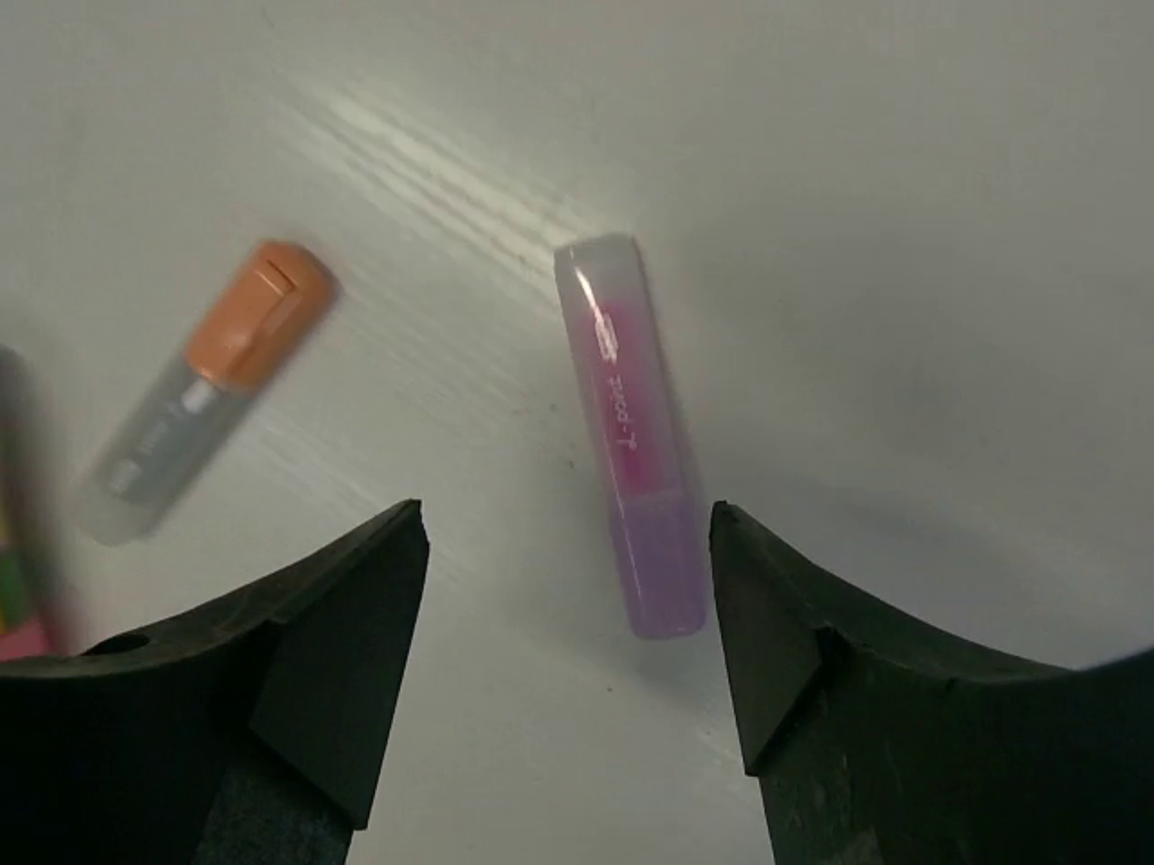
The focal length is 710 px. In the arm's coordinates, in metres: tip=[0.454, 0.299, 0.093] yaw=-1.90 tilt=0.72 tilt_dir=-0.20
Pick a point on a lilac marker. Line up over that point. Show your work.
Lilac marker: at (631, 442)
Spot straight below the gripper: (599, 458)
Error right in the image ≈ 0.009 m
Error up in the image ≈ 0.006 m
Image right, in the arm's axes = (cos(yaw), sin(yaw)) = (cos(-1.90), sin(-1.90)) = (-0.323, -0.946)
Image up, in the arm's axes = (-sin(yaw), cos(yaw)) = (0.946, -0.323)
Move = error right * image right + error up * image up = 0.009 * (-0.323, -0.946) + 0.006 * (0.946, -0.323) = (0.003, -0.010) m
Target = tip + move = (0.454, 0.299) + (0.003, -0.010) = (0.457, 0.289) m
Distance to move = sqrt(0.003^2 + (-0.010)^2) = 0.010 m
Lined up already (within 0.02 m)? 0.010 < 0.02, so yes
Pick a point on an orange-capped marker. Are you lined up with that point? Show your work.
Orange-capped marker: at (199, 388)
Spot straight below the gripper: (599, 458)
Error right in the image ≈ -0.129 m
Error up in the image ≈ 0.019 m
Image right, in the arm's axes = (cos(yaw), sin(yaw)) = (cos(-1.90), sin(-1.90)) = (-0.323, -0.946)
Image up, in the arm's axes = (-sin(yaw), cos(yaw)) = (0.946, -0.323)
Move = error right * image right + error up * image up = -0.129 * (-0.323, -0.946) + 0.019 * (0.946, -0.323) = (0.060, 0.116) m
Target = tip + move = (0.454, 0.299) + (0.060, 0.116) = (0.514, 0.415) m
Distance to move = sqrt(0.060^2 + 0.116^2) = 0.131 m
Lined up (within 0.02 m)? 0.131 >= 0.02, so no
